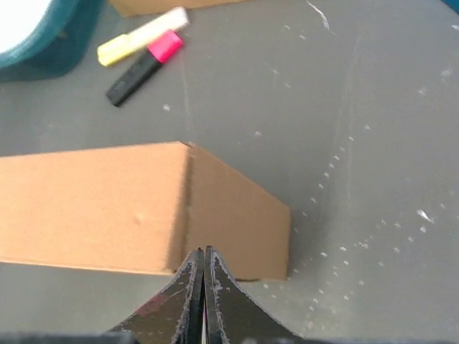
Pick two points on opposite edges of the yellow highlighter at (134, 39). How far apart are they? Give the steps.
True span ≈ 11.9 cm
Opposite edges: (98, 58), (186, 14)
Span in the image = √((186 - 98)² + (58 - 14)²) = 98 px
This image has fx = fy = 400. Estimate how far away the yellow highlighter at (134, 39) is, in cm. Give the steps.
Distance from the camera = focal length · true span / span in the image = 400 · 11.9 / 98 = 48.6 cm
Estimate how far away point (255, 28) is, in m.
0.409
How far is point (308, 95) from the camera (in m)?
0.366
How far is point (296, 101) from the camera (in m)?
0.369
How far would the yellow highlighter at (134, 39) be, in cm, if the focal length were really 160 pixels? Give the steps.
Distance from the camera = focal length · true span / span in the image = 160 · 11.9 / 98 = 19.4 cm
